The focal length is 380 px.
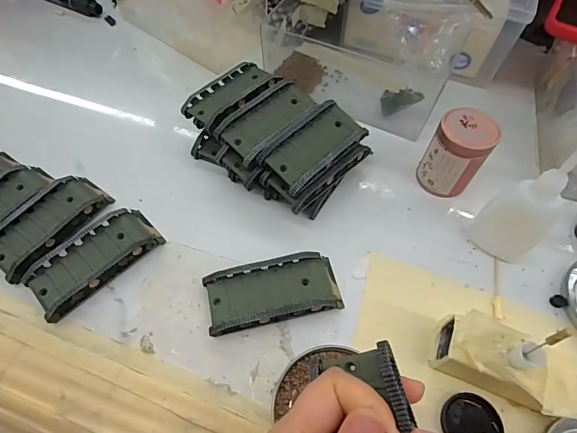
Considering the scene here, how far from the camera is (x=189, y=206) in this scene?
12.93 inches

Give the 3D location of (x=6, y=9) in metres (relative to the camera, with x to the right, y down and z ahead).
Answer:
(-0.375, -0.276, 0.485)

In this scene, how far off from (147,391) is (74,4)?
477 mm

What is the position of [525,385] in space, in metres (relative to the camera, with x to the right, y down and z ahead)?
(0.140, 0.100, 0.228)

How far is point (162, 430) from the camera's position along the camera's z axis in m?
0.229

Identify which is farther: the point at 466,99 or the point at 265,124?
the point at 466,99

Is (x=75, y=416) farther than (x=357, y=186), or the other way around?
(x=357, y=186)

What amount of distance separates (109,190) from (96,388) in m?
0.169

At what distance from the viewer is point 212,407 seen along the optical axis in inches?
9.44

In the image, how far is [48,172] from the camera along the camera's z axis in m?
0.336

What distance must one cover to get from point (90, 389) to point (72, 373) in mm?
19

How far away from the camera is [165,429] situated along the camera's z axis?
229 millimetres

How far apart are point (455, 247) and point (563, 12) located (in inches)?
13.56

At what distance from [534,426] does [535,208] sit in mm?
141

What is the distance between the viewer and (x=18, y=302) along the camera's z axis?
26.9 cm

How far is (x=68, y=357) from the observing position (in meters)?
0.251

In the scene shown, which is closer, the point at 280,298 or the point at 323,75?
the point at 280,298

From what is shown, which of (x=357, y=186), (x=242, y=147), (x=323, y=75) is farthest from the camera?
(x=323, y=75)

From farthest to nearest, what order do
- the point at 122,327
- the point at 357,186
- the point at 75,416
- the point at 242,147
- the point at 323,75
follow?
the point at 323,75, the point at 357,186, the point at 242,147, the point at 122,327, the point at 75,416

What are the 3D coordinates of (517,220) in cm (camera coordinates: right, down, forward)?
(16.7, 0.3, 28.1)

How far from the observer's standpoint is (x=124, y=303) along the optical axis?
27.8cm

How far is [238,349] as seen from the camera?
264mm

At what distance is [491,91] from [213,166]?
0.319m
